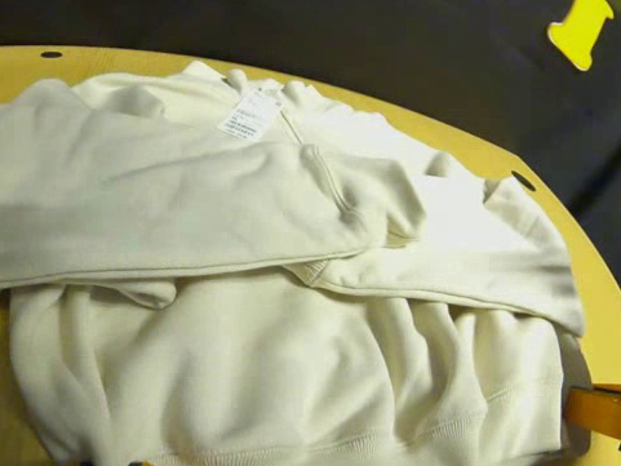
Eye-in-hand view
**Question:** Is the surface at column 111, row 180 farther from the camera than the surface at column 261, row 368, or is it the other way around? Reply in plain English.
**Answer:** In terms of distance to the camera, between the surface at column 111, row 180 and the surface at column 261, row 368 the larger belongs to the surface at column 111, row 180.

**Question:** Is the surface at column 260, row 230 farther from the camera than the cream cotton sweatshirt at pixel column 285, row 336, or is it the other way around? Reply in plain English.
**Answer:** In terms of distance to the camera, between the surface at column 260, row 230 and the cream cotton sweatshirt at pixel column 285, row 336 the larger belongs to the surface at column 260, row 230.

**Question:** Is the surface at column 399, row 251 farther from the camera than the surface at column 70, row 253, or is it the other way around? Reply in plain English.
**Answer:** In terms of distance to the camera, between the surface at column 399, row 251 and the surface at column 70, row 253 the larger belongs to the surface at column 399, row 251.

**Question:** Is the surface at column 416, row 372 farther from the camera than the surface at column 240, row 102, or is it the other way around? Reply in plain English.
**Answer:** In terms of distance to the camera, between the surface at column 416, row 372 and the surface at column 240, row 102 the larger belongs to the surface at column 240, row 102.

